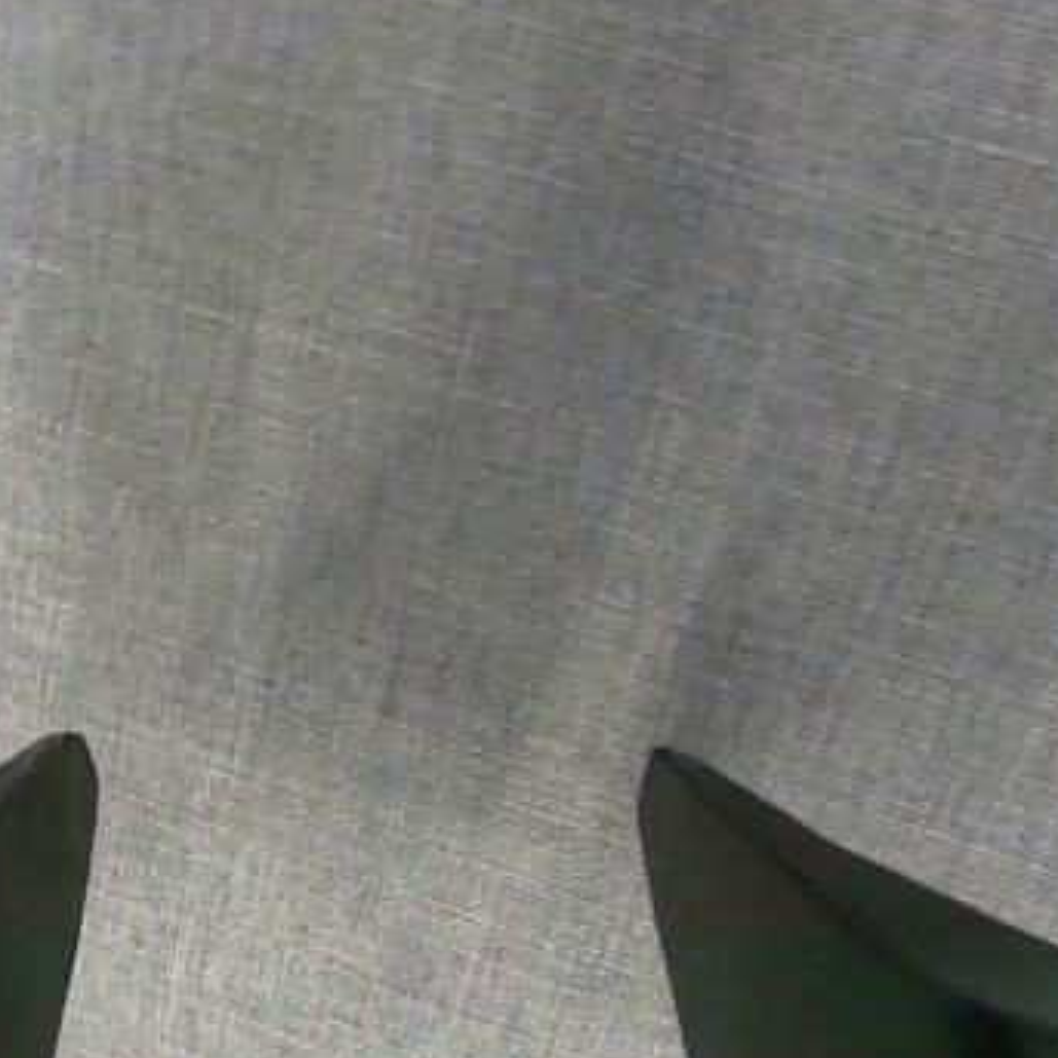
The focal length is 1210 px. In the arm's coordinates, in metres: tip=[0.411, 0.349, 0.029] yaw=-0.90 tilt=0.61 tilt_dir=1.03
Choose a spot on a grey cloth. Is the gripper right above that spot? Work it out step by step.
Grey cloth: pixel (374, 343)
Where the gripper would land: (383, 730)
Gap right in the picture ≈ 0.000 m
Gap up in the picture ≈ 0.050 m
Picture right, in the arm's axes = (cos(yaw), sin(yaw)) = (cos(-0.90), sin(-0.90)) = (0.622, -0.783)
Picture up, in the arm's axes = (-sin(yaw), cos(yaw)) = (0.783, 0.622)
Move = gap right × picture right + gap up × picture up = 0.000 × (0.622, -0.783) + 0.050 × (0.783, 0.622) = (0.039, 0.031) m
Goal = tip + move = (0.411, 0.349) + (0.039, 0.031) = (0.450, 0.380) m
Distance to move = √(0.039² + 0.031²) = 0.050 m
Lined up (within 0.02 m)? 0.050 ≥ 0.02, so no
